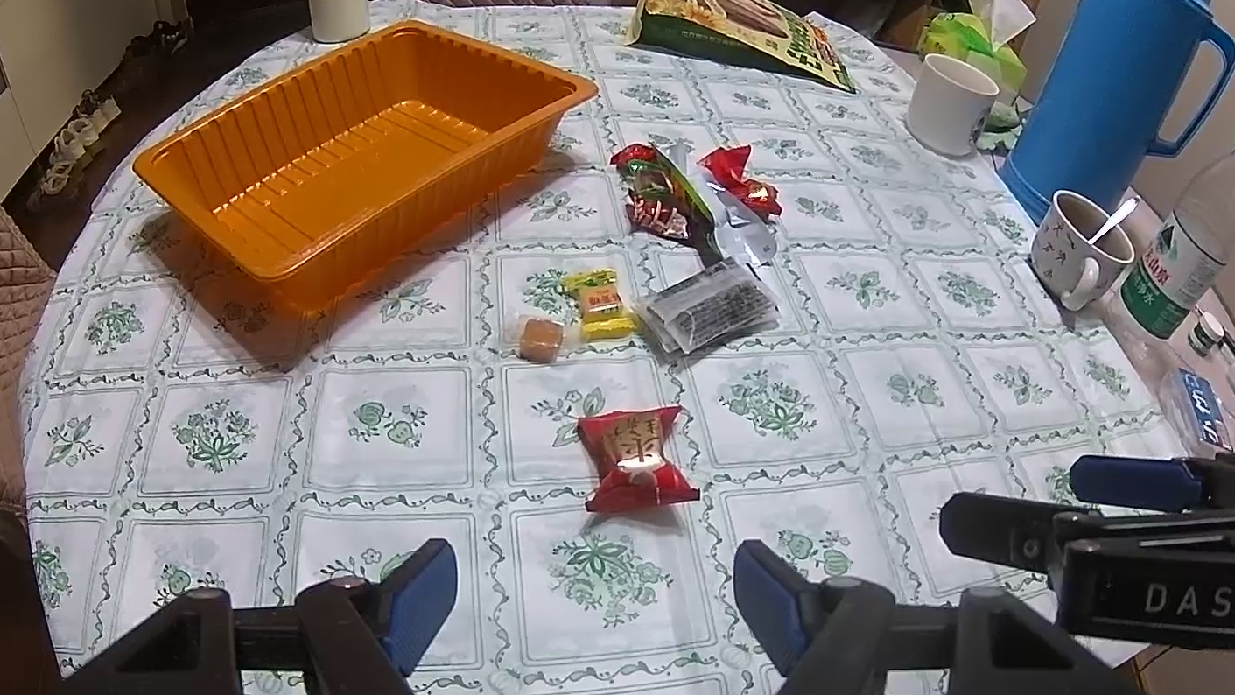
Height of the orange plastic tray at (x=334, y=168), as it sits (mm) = 66
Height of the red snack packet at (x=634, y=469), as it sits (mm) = 30
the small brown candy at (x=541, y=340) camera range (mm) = 349
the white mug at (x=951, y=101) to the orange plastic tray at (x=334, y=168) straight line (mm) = 555
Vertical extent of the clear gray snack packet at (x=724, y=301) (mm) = 21
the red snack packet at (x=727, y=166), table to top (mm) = 29
